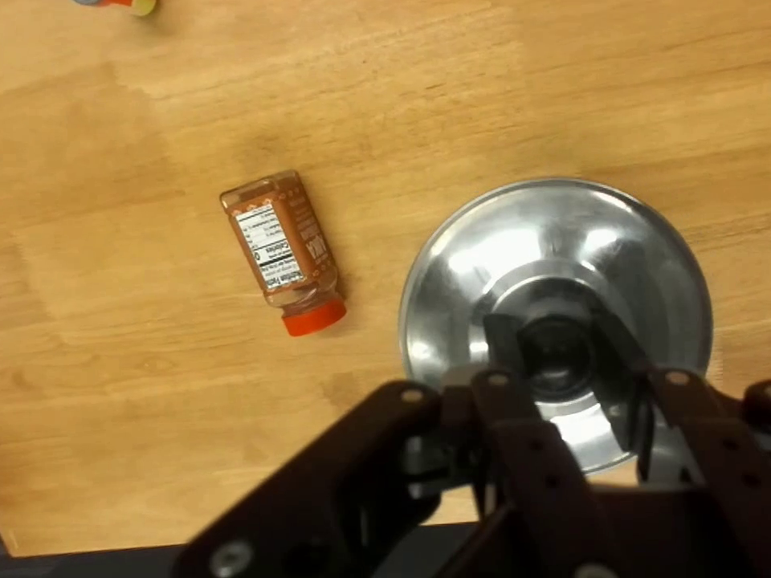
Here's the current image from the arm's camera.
[request] Sorting by position in the frame with the highest in the image listed first, which of the spice jar or the dark knob comes first?
[reply] the spice jar
[request] Turn the photo upside down with a half-turn. Is the dark knob then to the left or right of the spice jar?
[reply] left
[request] Would pulling the spice jar toward the dark knob mean dragging it to the left in the image?
[reply] no
